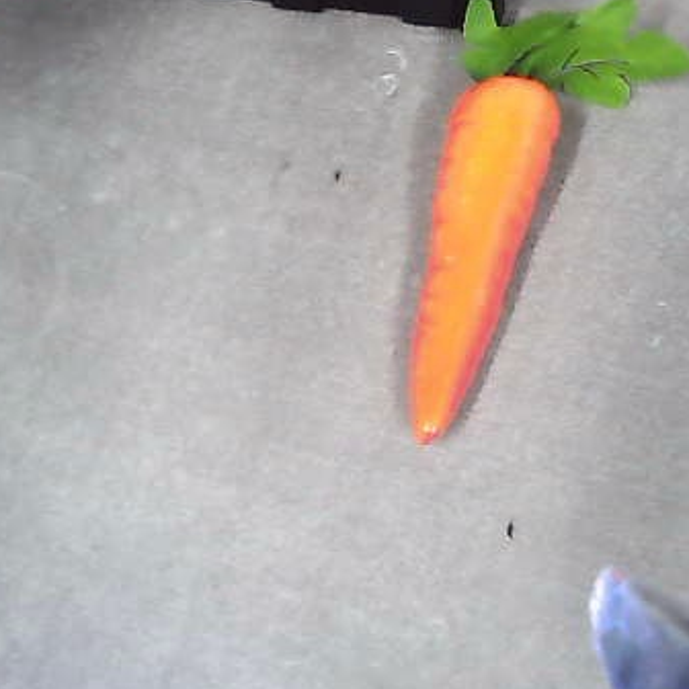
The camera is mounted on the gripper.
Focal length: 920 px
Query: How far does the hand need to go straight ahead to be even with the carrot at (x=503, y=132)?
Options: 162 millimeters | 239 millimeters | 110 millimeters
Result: 239 millimeters
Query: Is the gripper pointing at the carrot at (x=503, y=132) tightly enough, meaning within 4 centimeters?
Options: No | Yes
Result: No
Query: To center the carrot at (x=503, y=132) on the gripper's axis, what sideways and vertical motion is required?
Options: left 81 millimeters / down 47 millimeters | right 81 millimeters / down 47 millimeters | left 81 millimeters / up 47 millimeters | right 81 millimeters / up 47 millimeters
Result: right 81 millimeters / up 47 millimeters
